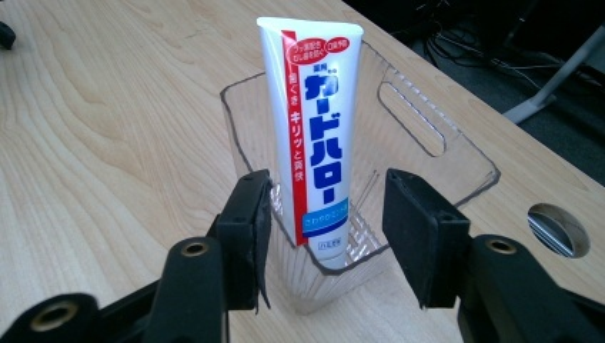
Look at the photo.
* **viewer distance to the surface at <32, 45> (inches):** 13
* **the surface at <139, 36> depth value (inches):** 14
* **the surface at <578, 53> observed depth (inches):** 48
